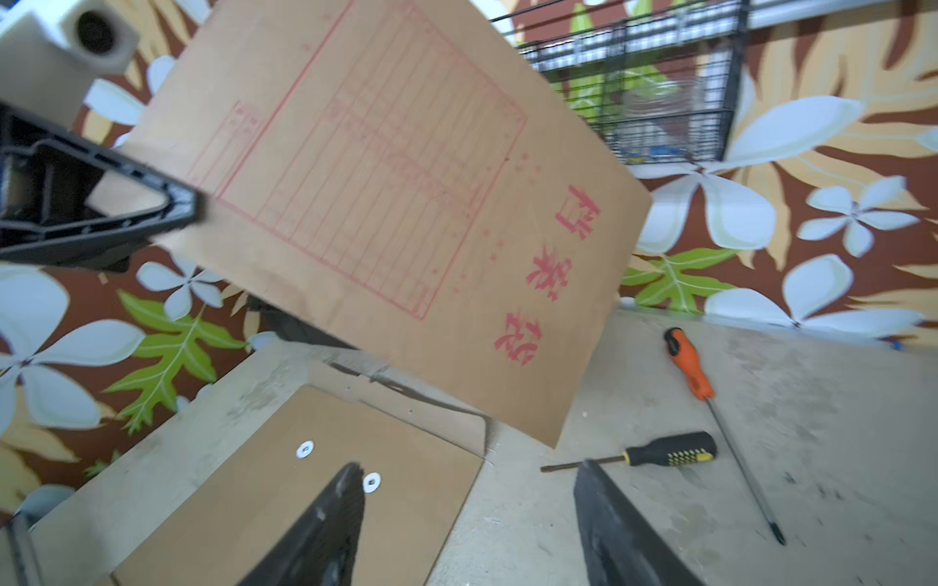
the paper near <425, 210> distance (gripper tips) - 16 cm
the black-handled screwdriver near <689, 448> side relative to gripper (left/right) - right
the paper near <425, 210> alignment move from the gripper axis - 3 cm left and 4 cm up
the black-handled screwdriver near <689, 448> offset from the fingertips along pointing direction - 19 cm
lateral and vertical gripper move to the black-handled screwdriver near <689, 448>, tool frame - 24 cm right and 22 cm down
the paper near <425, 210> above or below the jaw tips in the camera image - above
